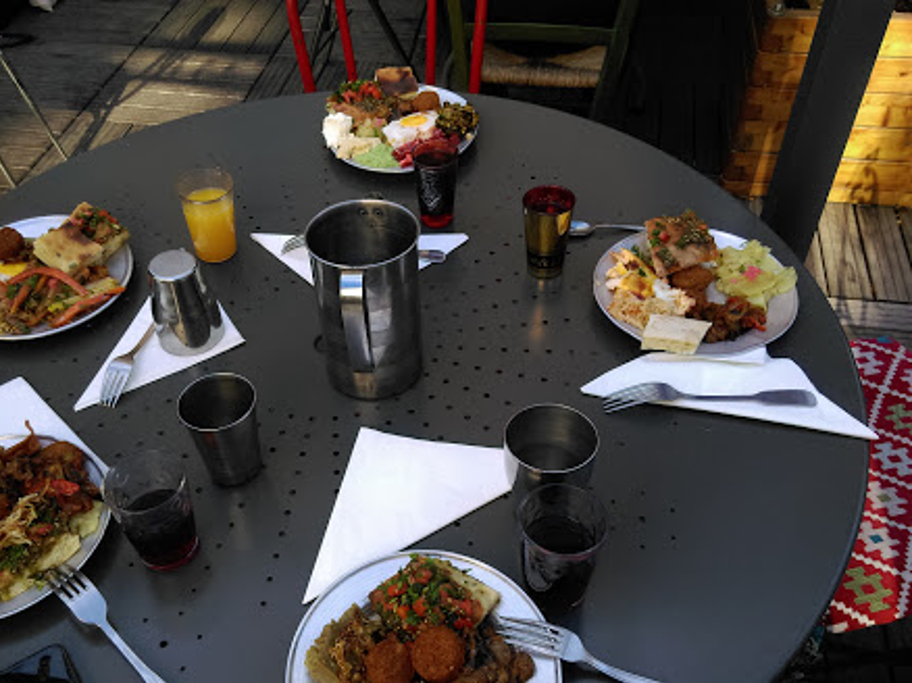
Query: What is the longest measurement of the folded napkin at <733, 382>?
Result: Somewhere around 272 millimeters.
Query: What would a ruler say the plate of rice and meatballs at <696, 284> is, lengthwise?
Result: Roughly 198 millimeters.
